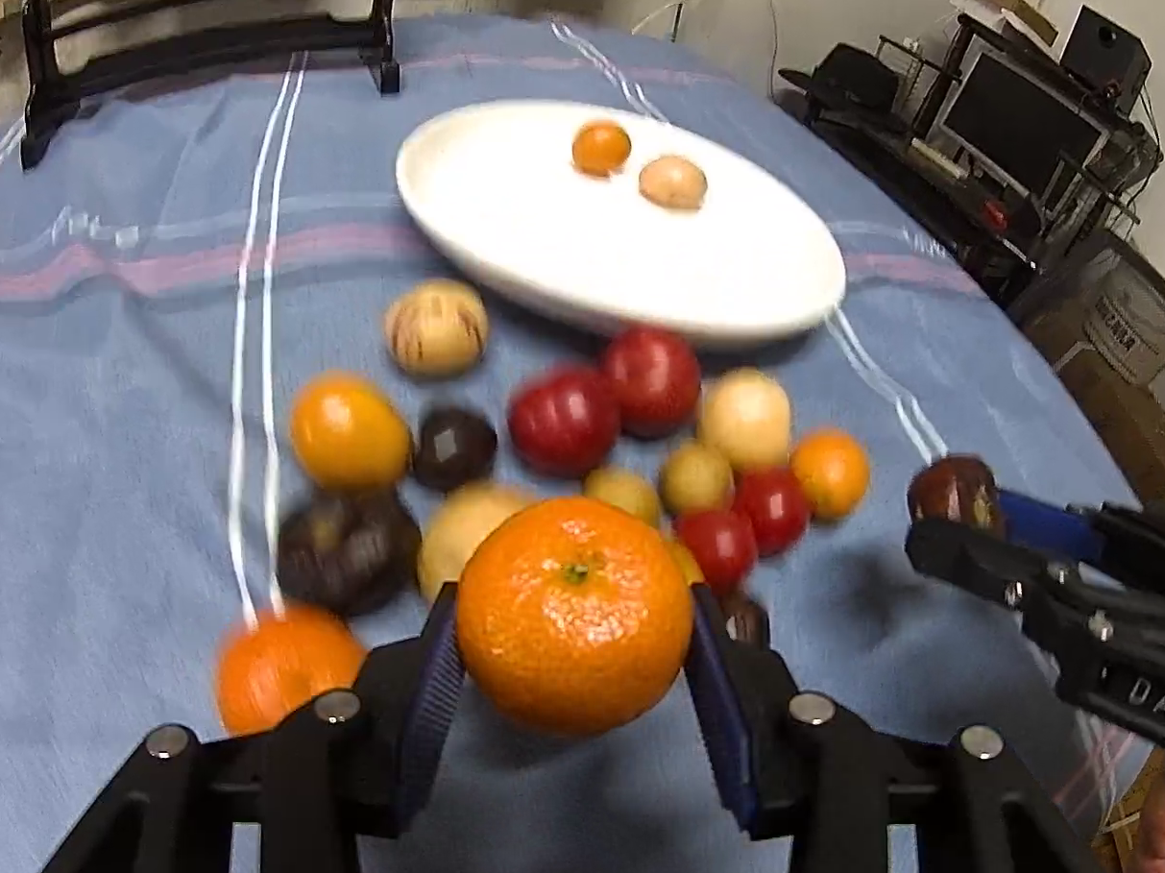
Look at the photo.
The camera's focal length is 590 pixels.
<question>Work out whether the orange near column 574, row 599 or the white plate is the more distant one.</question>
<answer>the white plate</answer>
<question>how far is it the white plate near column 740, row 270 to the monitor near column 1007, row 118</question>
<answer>137.9 cm</answer>
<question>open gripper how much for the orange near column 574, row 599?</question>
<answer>4.3 cm</answer>
